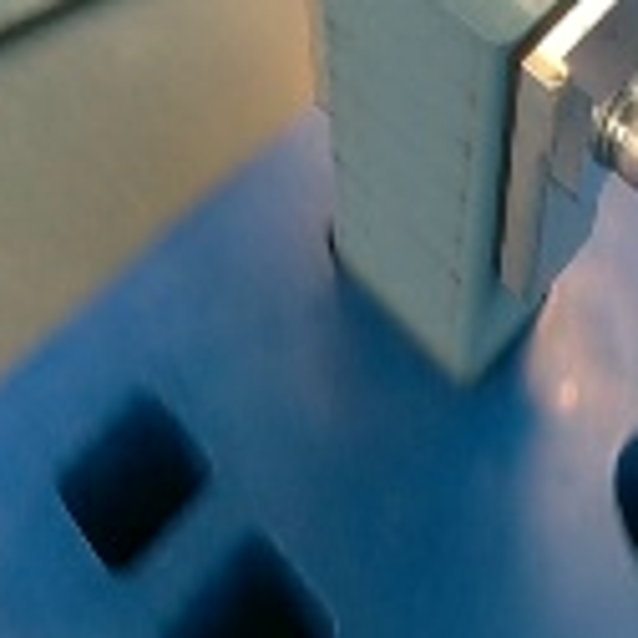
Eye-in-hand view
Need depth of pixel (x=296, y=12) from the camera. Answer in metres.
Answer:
The camera is 0.293 metres from pixel (x=296, y=12).
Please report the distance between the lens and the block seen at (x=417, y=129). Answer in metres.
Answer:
The block seen at (x=417, y=129) sits about 0.122 metres away.
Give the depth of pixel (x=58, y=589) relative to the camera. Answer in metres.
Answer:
It's about 0.142 metres away.
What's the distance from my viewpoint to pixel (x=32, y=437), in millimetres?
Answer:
That's 158 millimetres.
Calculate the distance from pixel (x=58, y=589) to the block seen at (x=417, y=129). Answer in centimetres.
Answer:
Just about 8.6 centimetres.
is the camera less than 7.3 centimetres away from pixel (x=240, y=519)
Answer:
Nope
